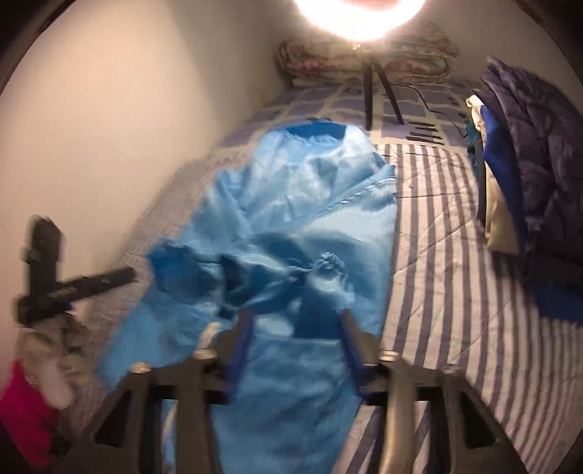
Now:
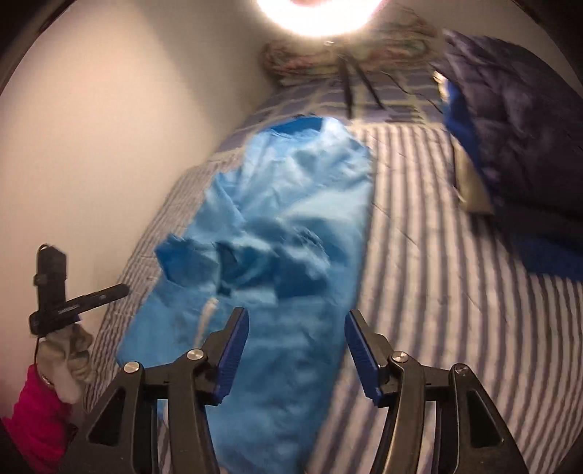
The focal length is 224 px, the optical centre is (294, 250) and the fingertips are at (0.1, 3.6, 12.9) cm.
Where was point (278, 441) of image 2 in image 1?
out of view
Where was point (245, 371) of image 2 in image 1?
[252, 411]
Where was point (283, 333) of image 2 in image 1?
[299, 374]
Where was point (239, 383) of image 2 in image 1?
[245, 423]
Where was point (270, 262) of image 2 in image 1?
[284, 288]
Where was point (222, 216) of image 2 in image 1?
[225, 221]
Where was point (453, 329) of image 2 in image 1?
[472, 372]
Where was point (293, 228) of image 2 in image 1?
[312, 248]
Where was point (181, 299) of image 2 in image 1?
[175, 316]
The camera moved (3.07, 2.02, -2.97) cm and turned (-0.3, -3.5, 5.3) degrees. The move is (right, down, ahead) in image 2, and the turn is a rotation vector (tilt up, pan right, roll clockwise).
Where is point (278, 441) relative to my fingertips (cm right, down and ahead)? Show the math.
In image 1: out of view, so can't triangulate
Estimated depth ≈ 13.1 cm
Right of the camera ≈ -1.3 cm
Down from the camera ≈ 15.4 cm
Offset = (right, down, depth) − fingertips = (-1.3, 15.4, 13.1) − (0.1, 3.6, 12.9) = (-1.4, 11.8, 0.2) cm
Would closing now pinch that exact spot? no
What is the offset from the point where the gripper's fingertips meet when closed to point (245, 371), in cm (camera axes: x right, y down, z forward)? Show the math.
In image 1: (252, 411)
Lens distortion: too large to triangulate
Estimated depth ≈ 16.9 cm
Right of the camera ≈ -4.2 cm
Down from the camera ≈ 10.4 cm
Offset = (right, down, depth) − fingertips = (-4.2, 10.4, 16.9) − (0.1, 3.6, 12.9) = (-4.3, 6.8, 4.0) cm
Would closing now pinch that exact spot? no
